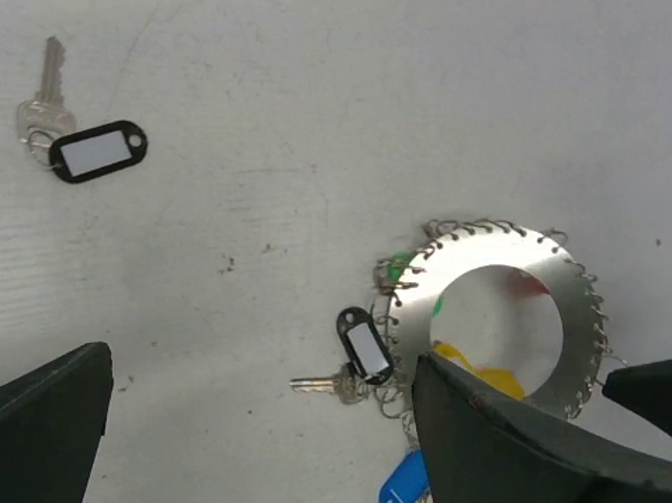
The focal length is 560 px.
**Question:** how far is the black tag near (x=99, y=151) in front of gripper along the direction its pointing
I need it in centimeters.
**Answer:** 13.5

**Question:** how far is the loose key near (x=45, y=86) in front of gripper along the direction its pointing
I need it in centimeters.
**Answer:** 15.1

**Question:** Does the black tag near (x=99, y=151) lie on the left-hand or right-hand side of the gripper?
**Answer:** left

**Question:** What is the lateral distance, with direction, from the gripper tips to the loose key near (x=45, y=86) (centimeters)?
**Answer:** 10.4 to the left

